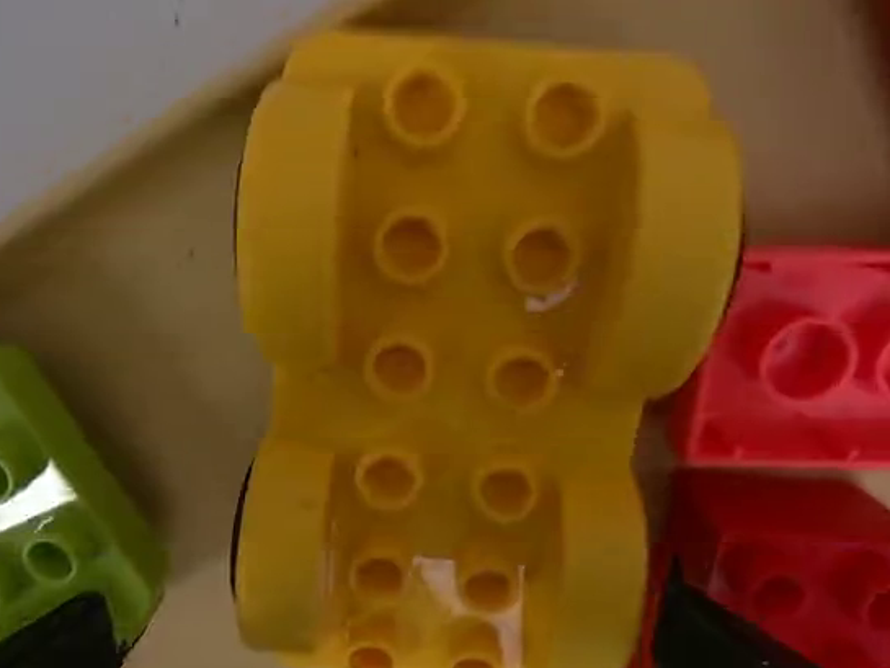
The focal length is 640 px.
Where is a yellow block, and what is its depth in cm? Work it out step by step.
Location: (489, 231)
Endpoints: (264, 351), (679, 385)
Size in the image = √((679 - 264)² + (385 - 351)²) = 416 px
True size ≈ 5.1 cm
Depth = focal length × true size / size in the image = 640 × 5.1 / 416 = 7.8 cm
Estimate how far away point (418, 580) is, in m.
0.093
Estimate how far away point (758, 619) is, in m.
0.096
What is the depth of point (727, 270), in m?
0.070
